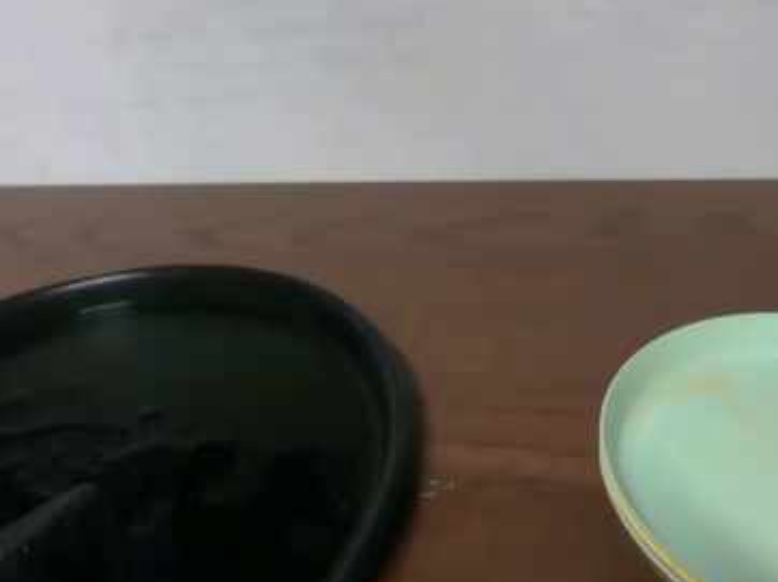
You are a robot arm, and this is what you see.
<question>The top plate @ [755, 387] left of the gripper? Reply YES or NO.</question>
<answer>NO</answer>
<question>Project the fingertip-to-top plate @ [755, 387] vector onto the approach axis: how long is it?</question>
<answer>around 22.7 cm</answer>
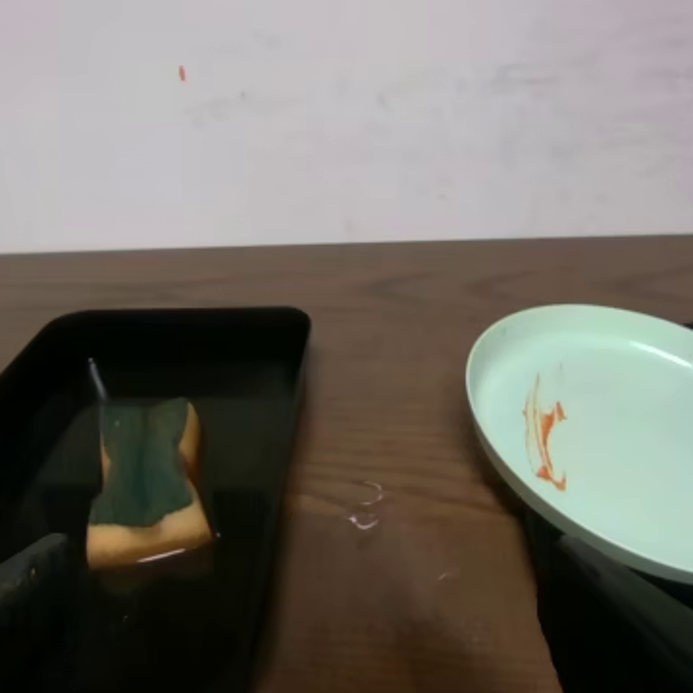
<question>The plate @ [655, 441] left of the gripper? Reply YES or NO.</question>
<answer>NO</answer>
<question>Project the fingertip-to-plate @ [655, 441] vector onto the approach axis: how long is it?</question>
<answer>around 19.1 cm</answer>
